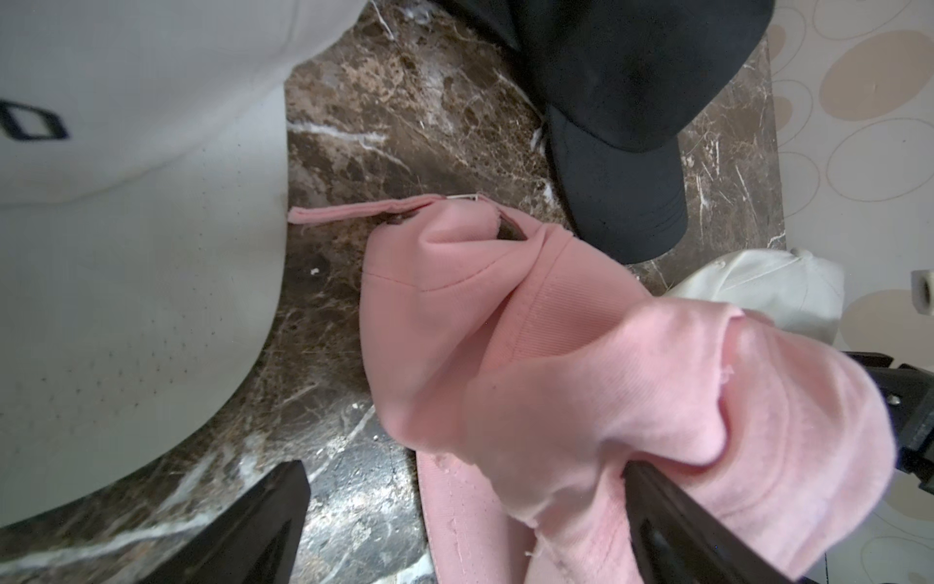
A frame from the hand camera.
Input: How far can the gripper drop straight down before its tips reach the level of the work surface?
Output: 7cm.
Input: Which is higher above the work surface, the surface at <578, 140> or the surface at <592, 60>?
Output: The surface at <592, 60>.
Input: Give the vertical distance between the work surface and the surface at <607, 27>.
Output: 6cm.
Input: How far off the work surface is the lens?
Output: 15cm.
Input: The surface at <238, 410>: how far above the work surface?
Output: 0cm.
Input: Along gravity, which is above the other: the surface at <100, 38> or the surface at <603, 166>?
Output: The surface at <100, 38>.
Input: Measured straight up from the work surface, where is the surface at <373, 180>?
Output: 0cm.
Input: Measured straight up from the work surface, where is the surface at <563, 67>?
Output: 4cm.
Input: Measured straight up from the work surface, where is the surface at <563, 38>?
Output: 5cm.
